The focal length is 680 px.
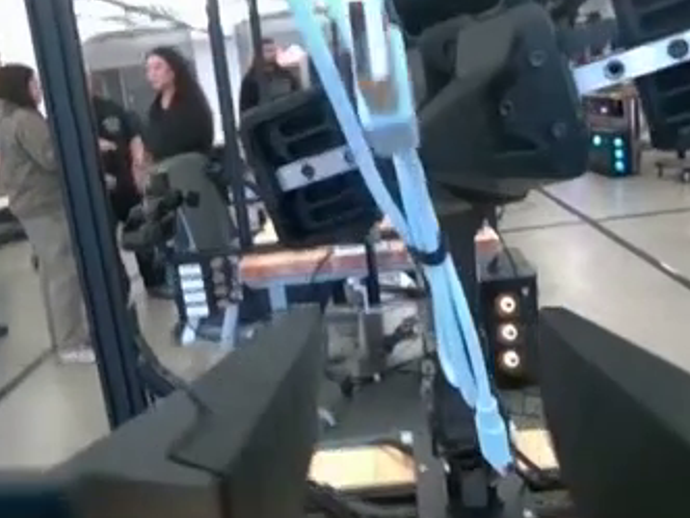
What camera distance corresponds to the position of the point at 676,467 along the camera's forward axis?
6.8 cm

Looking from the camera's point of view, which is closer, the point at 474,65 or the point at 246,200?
the point at 474,65

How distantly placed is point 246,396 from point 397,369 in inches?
107.08

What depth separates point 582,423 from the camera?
89 millimetres

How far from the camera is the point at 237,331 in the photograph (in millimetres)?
2342

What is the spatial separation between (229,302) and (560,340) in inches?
85.13

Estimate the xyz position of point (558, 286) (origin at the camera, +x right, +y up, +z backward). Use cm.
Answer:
(125.8, -15.5, -395.3)

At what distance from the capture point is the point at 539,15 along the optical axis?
210 millimetres

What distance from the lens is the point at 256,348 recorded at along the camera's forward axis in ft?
0.289

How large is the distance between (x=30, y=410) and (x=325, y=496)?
9.315ft

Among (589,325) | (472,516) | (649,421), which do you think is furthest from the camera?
(472,516)

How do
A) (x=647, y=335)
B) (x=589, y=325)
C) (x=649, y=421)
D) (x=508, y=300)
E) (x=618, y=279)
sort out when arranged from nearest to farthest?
(x=649, y=421), (x=589, y=325), (x=508, y=300), (x=647, y=335), (x=618, y=279)

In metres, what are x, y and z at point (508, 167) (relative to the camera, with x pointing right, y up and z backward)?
(0.051, 0.028, -0.206)

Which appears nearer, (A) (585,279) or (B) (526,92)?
(B) (526,92)

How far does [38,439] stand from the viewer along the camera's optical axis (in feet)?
9.567

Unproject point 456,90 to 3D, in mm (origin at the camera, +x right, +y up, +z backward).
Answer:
(33, 50, -195)

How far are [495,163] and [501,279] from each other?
2573 mm

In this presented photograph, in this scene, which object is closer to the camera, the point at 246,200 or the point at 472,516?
the point at 472,516

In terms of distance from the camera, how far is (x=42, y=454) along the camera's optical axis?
2.779 meters

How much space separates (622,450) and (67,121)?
26.41 inches

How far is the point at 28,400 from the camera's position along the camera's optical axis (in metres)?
3.296

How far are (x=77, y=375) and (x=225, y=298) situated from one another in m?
1.697

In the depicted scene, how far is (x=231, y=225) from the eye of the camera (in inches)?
93.15
